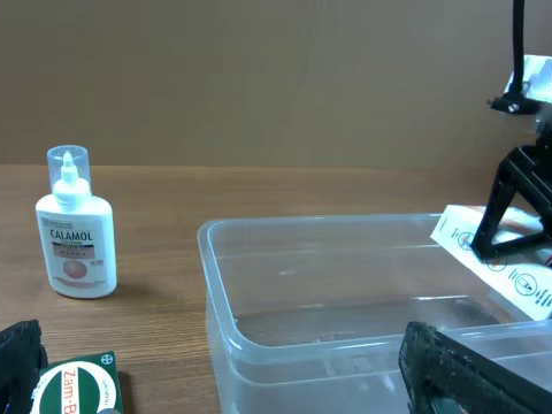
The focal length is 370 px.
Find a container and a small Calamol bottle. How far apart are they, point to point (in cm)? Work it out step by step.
Container: pixel (323, 282), depth ≈ 34.8 cm
Small Calamol bottle: pixel (74, 213), depth ≈ 29.4 cm
Offset across the image ≈ 22.1 cm
Depth offset = 34.8 - 29.4 = 5.4 cm
Straight-line distance = √(offset across the image² + depth offset²) = √(22.1² + 5.4²) = 22.8 cm
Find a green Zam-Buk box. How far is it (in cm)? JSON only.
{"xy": [78, 390], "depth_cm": 23.6}
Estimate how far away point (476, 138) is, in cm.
71.0
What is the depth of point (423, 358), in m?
0.084
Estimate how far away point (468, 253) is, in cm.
31.0
